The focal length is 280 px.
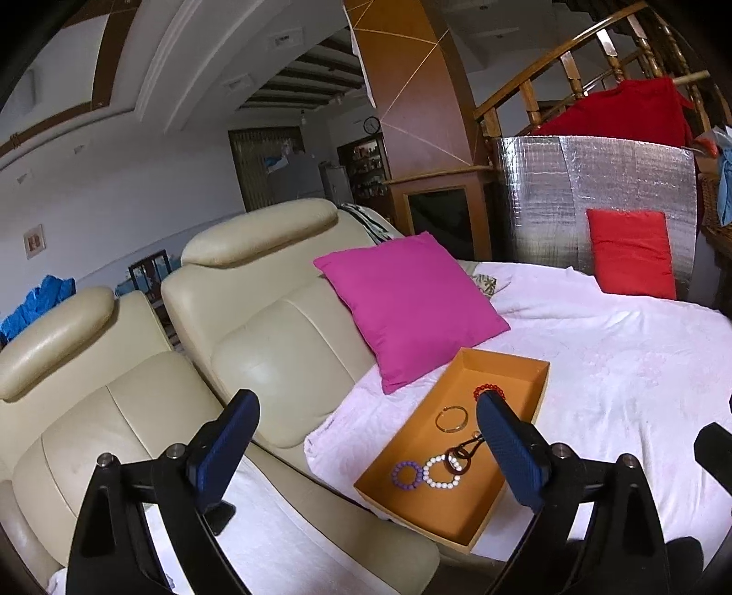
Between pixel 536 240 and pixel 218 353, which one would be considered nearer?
pixel 218 353

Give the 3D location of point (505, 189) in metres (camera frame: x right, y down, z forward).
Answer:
(0.621, -0.558, 1.054)

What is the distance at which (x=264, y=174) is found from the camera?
4085 mm

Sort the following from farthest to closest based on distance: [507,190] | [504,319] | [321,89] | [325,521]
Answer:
[321,89] → [507,190] → [504,319] → [325,521]

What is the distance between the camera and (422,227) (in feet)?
3.869

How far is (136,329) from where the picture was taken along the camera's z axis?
55.6 centimetres

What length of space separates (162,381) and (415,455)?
0.577 metres

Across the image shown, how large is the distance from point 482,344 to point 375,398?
303mm

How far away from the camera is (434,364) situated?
0.615 meters

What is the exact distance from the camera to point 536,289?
2.472ft

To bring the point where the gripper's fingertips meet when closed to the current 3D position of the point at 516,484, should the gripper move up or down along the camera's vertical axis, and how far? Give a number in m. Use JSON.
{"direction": "down", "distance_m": 0.021}

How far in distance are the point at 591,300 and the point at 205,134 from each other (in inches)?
188.70

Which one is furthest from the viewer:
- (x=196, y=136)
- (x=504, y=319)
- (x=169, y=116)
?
(x=196, y=136)

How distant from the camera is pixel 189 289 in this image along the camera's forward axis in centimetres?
59.1

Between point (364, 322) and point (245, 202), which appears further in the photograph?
point (245, 202)

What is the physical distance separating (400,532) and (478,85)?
197.95 inches

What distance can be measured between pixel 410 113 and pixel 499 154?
42.2 centimetres

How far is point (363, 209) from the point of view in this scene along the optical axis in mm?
1073

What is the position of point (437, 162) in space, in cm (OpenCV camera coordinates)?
(28.9, -61.1, 98.9)

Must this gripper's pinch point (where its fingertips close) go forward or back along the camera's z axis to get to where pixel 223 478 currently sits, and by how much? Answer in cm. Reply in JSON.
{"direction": "back", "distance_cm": 5.5}

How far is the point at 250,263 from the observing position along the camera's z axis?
68.4 centimetres

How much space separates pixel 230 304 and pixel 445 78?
3.621ft

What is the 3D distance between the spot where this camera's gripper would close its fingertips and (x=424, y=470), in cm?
35.5

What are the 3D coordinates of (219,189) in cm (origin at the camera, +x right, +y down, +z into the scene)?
(-218.0, -186.3, 349.3)

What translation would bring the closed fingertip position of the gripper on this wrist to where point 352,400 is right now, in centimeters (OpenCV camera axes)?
(-2.9, 15.1, 46.2)

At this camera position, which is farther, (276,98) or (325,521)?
(276,98)

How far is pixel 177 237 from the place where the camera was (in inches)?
120.46
